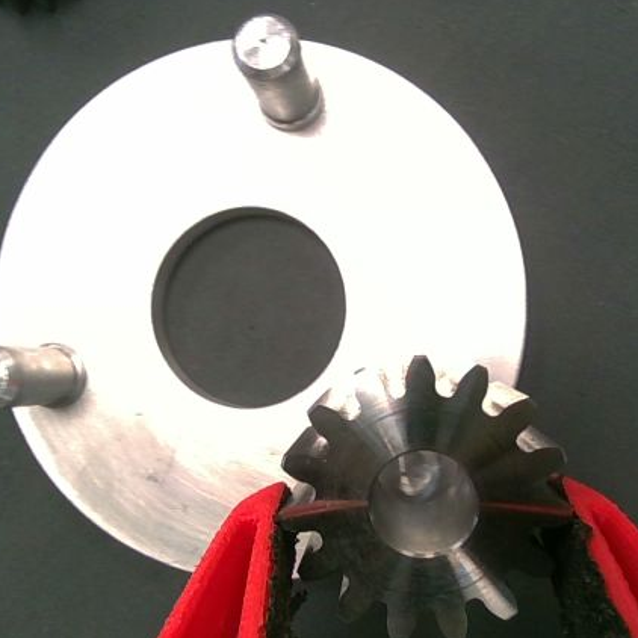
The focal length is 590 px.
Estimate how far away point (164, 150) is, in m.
0.146
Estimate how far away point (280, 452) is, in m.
0.142
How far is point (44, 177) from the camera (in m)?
0.148
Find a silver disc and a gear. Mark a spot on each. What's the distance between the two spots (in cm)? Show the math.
Silver disc: pixel (173, 147), depth: about 14.5 cm
Gear: pixel (455, 513), depth: about 8.1 cm
Difference in the image plane: about 9.7 cm
Depth difference = 14.5 - 8.1 = 6.4 cm
Total distance = sqrt(difference in the image plane^2 + depth difference^2) = sqrt(9.7^2 + 6.4^2) = 11.6 cm
